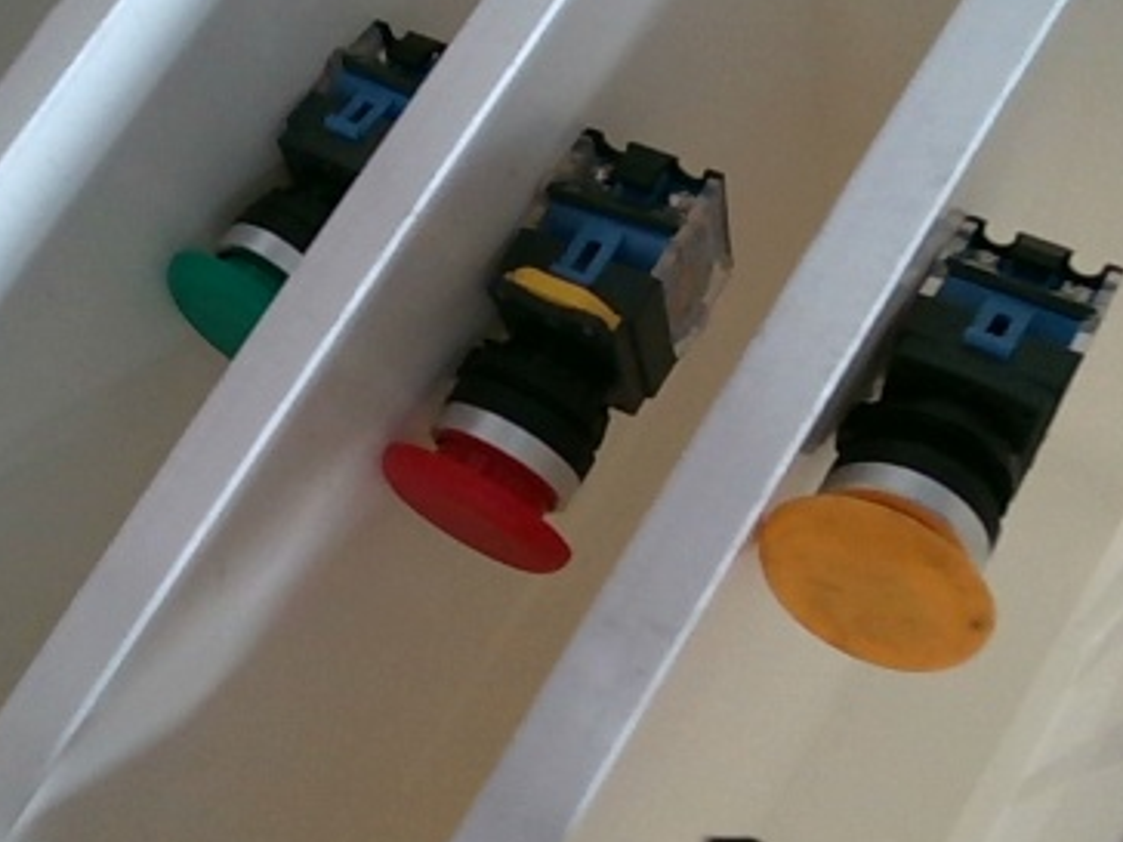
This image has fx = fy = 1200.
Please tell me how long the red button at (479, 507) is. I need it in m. 0.035
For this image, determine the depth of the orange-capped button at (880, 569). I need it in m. 0.188
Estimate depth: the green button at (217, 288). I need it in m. 0.244
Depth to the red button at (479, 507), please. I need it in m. 0.210
